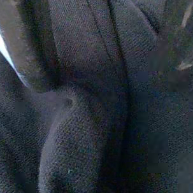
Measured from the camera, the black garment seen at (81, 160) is 6.8 cm away.
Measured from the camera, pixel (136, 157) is 9.3 cm away.
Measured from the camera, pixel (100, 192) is 7.0 cm away.
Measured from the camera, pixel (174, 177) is 8.4 cm away.
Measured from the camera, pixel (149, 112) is 9.6 cm away.
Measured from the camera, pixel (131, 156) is 9.3 cm away.
